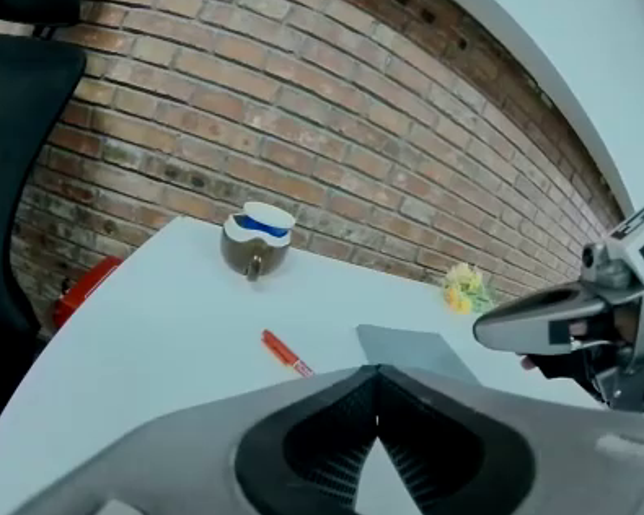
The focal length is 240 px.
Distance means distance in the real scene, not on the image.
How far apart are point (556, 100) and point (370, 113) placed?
23.91 inches

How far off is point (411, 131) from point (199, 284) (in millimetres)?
553

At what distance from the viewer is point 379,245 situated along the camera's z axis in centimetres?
65.6

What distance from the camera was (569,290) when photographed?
0.139 meters

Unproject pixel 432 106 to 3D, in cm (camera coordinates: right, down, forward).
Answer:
(26.2, -38.1, 50.9)

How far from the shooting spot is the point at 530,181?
2.049 ft

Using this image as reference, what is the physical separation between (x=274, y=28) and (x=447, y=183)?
0.571m

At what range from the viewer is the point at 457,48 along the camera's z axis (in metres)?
0.442

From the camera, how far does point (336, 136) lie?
1.726 feet

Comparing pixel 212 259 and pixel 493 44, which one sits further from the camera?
pixel 493 44

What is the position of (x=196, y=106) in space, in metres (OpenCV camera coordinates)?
(-0.282, -0.314, 0.469)

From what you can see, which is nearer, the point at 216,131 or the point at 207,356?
the point at 207,356

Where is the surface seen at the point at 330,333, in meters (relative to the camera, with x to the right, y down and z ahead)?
(0.008, 0.095, 0.305)

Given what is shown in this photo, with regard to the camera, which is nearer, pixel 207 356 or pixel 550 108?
pixel 207 356

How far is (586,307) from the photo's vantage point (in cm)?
10.7

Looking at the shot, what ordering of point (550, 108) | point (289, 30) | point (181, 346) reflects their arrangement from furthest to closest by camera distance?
point (550, 108) > point (289, 30) > point (181, 346)

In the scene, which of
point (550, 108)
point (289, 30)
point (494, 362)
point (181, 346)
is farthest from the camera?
point (550, 108)

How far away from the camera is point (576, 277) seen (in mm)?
898

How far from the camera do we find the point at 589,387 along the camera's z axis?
0.392 feet

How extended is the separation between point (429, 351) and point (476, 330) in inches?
6.28

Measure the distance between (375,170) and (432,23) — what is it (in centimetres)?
41.0

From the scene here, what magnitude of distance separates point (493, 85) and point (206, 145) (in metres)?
0.757

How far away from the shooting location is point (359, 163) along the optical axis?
558 mm
